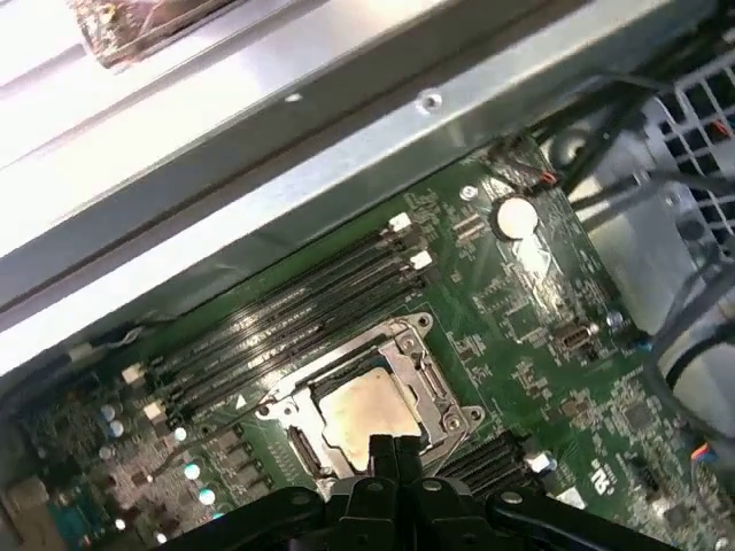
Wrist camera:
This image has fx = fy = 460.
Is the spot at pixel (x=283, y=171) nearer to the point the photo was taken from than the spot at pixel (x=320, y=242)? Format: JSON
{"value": true}

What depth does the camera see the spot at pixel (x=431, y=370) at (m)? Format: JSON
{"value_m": 0.229}

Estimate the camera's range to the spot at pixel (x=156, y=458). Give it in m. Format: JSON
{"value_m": 0.234}

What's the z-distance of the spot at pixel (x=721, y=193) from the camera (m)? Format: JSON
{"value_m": 0.219}

